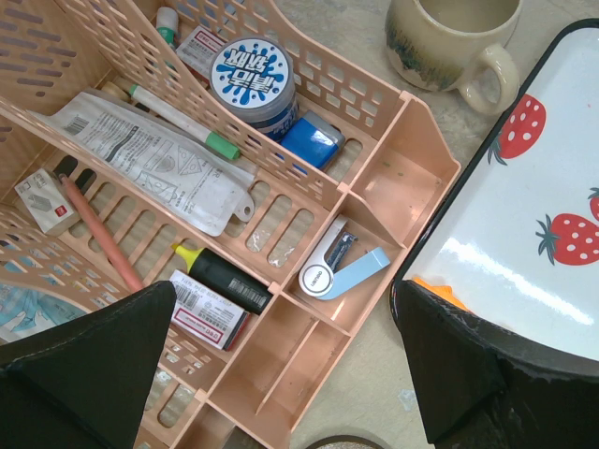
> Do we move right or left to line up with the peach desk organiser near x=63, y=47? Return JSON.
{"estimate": "left"}
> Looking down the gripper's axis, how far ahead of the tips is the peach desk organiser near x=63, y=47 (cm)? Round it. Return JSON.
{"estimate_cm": 22}
